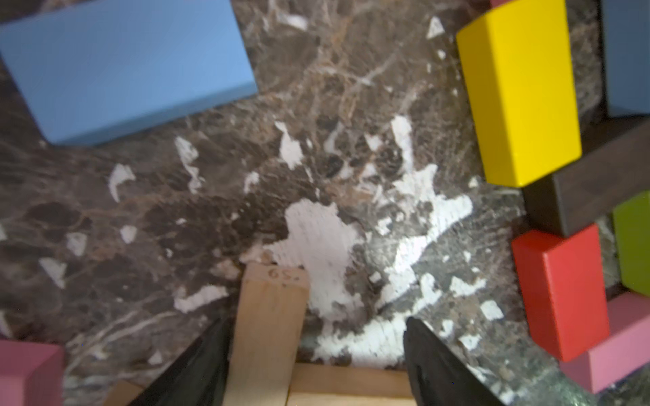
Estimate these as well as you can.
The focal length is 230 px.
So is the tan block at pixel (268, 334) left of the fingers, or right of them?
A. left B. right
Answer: A. left
